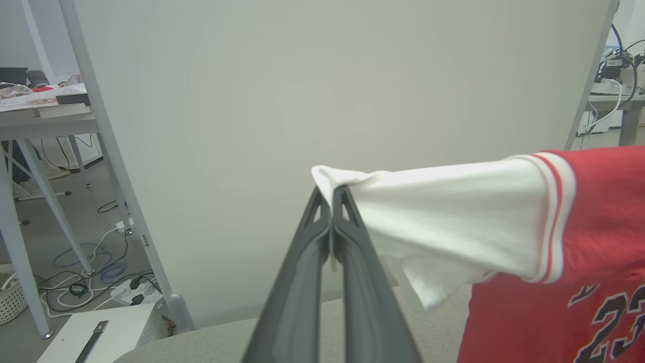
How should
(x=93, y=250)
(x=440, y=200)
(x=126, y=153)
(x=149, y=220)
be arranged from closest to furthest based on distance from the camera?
(x=440, y=200), (x=126, y=153), (x=149, y=220), (x=93, y=250)

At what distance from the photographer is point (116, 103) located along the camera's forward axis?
0.496 m

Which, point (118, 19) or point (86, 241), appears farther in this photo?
point (86, 241)

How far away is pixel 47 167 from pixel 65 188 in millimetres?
364

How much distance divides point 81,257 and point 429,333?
144.9 centimetres

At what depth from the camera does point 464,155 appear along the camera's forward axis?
2.133 feet

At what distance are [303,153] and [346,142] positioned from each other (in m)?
0.106

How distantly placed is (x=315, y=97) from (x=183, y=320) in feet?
2.551

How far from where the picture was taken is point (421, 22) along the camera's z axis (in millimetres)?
513

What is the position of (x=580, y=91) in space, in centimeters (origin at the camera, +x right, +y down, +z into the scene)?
(69.9, -22.1, 62.5)

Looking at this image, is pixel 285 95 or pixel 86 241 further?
pixel 86 241

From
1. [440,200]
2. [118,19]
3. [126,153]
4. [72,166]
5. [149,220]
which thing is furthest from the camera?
[72,166]

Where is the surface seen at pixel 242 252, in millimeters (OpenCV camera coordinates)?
(-219, 220, 680)

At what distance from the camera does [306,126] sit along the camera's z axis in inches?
22.30

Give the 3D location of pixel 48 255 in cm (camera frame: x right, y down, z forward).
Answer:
(-144.9, 43.6, 122.7)

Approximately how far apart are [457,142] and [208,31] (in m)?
0.626

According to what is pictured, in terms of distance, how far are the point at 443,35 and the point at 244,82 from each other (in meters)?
0.442

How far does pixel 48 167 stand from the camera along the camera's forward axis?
2.110m

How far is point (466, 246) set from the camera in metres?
0.125

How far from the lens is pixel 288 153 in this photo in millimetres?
586

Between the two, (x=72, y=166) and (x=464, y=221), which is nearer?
(x=464, y=221)

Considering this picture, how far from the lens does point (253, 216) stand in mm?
639

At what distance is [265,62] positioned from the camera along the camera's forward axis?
0.504 metres
